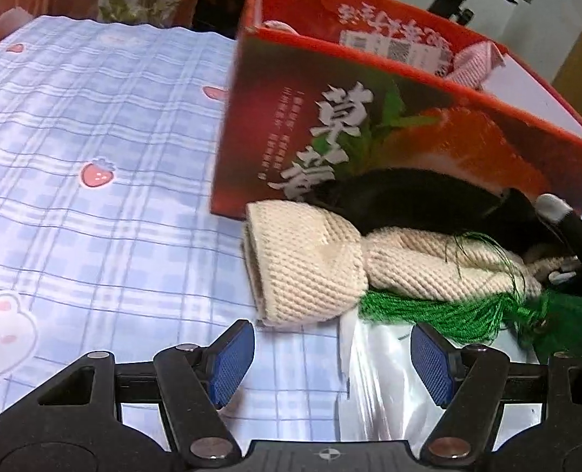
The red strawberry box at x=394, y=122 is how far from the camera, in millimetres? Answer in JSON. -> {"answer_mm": 216}
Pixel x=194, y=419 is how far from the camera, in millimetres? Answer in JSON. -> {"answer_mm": 70}
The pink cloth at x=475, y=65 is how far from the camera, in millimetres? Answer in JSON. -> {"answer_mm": 359}
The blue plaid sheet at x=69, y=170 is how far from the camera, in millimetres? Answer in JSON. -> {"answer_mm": 257}
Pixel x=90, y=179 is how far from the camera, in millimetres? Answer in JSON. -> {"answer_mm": 259}
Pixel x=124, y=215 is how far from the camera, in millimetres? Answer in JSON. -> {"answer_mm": 246}
